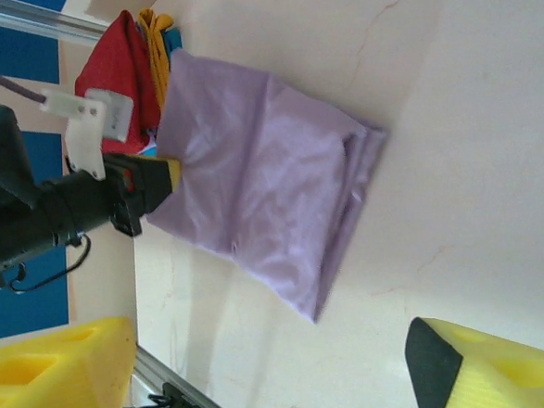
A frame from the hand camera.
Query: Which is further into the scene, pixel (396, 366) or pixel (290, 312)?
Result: pixel (290, 312)
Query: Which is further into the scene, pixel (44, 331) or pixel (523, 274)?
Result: pixel (44, 331)
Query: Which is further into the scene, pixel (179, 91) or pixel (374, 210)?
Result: pixel (179, 91)
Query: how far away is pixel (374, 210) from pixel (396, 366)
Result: 138 millimetres
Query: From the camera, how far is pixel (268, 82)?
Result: 390 millimetres
